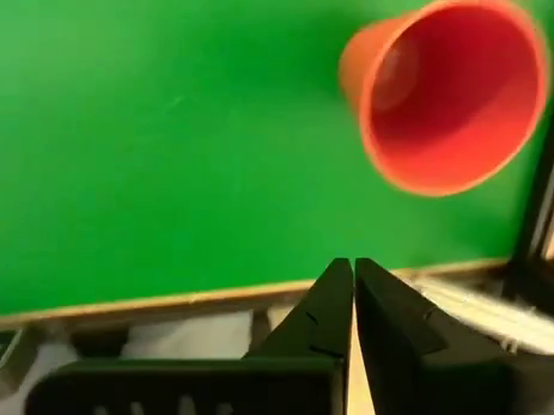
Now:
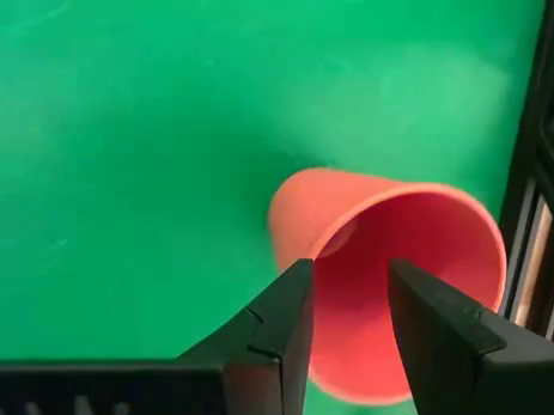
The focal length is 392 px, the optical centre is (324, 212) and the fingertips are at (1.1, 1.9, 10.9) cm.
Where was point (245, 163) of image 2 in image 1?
[316, 31]
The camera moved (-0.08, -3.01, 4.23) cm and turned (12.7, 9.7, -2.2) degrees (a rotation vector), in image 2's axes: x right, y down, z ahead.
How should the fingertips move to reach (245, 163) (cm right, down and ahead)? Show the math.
Same point in image 1: (316, 31)
Lens distortion: small
Corrected for the turn = (316, 31) rotated by (-12.7, -9.7, 2.2) degrees = (257, 125)
Parallax in y = 125 - 163 = -38 px
Pixels from centre = 125 - 212 = -87 px
Depth = (focal length × move down - pixels from centre × move ahead) / parallax = (392 × (-3.01) - (-87) × 4.23) / (-38) = (-1179.92 - (-368.01)) / (-38) = -811.91 / (-38) = 21.4 cm
Right of the camera = (x - centre x) × depth / focal length = (245 - 324) × 21.4 / 392 = -4.3 cm
Down from the camera = (y - centre y) × depth / focal length = (163 - 212) × 21.4 / 392 = -2.7 cm
From the fingertips = (right, down, depth) - fingertips = (-4.3, -2.7, 21.4) - (1.1, 1.9, 10.9) = (-5.4, -4.6, 10.5) cm
Would closing now pinch that exact spot? no
